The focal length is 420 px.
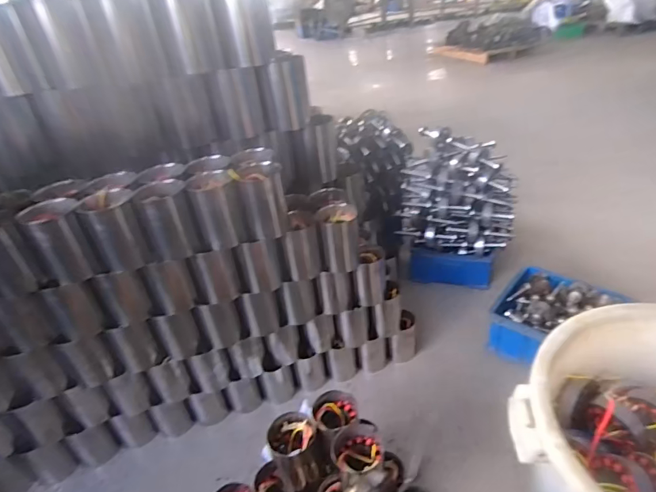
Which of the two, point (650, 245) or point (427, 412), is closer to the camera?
point (427, 412)

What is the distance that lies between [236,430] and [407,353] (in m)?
0.512

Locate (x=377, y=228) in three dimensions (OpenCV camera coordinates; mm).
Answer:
(164, -55, 1345)

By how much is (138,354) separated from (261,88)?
0.665m

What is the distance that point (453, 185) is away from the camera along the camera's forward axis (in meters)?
1.258

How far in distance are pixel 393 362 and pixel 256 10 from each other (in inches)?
37.94

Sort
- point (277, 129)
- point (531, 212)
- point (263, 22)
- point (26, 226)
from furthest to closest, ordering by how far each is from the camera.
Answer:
point (531, 212), point (277, 129), point (263, 22), point (26, 226)

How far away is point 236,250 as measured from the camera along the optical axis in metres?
0.880

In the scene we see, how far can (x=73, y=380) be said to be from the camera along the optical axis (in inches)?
36.92

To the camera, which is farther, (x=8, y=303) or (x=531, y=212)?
(x=531, y=212)

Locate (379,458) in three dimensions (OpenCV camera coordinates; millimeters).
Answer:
(95, 384, 744)

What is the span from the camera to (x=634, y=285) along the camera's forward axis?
1.942 m

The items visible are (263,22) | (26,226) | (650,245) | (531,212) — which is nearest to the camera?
(26,226)

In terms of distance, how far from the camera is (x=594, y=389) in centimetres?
63.3

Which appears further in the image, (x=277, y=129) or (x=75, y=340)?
(x=277, y=129)

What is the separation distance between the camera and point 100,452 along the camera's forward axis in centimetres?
104.3

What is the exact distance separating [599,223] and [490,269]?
125.8cm

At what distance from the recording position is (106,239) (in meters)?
0.801

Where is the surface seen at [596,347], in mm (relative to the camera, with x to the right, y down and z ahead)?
(452, 171, 665)

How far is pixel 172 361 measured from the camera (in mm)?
983

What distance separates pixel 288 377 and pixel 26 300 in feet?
1.937

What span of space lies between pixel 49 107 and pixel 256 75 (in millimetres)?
441

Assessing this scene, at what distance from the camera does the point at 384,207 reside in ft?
5.097
